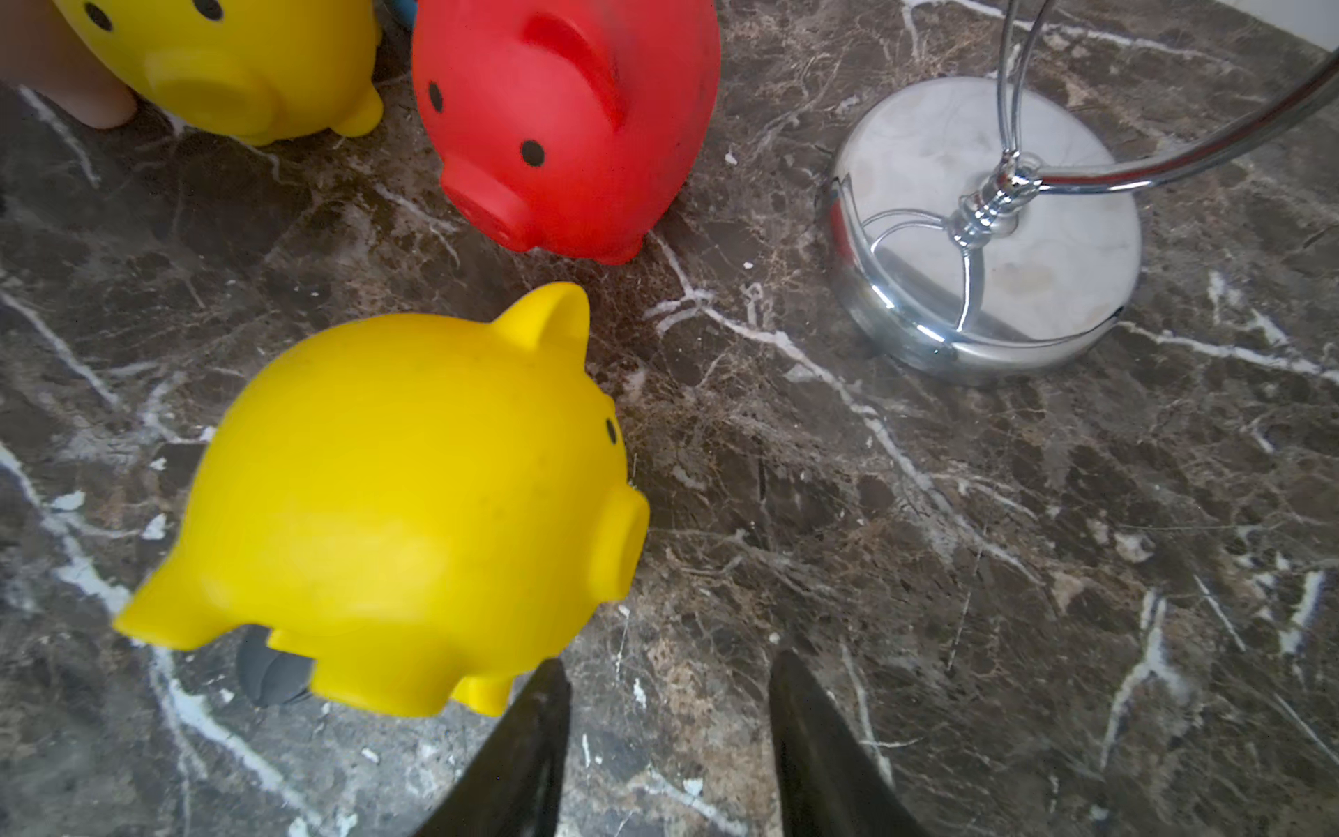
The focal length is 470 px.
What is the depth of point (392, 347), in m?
0.11
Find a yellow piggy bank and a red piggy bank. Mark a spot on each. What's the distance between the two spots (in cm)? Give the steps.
Yellow piggy bank: at (415, 521), depth ≈ 9.7 cm
Red piggy bank: at (565, 94), depth ≈ 13.7 cm
Offset in the image plane ≈ 11.0 cm
Depth offset = 13.7 − 9.7 = 4.0 cm
Straight-line distance = √(offset in the image plane² + depth offset²) = √(11.0² + 4.0²) = 11.7 cm
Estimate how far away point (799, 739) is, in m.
0.07
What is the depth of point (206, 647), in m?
0.18
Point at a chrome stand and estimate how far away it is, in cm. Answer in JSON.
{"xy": [973, 318], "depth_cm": 20.1}
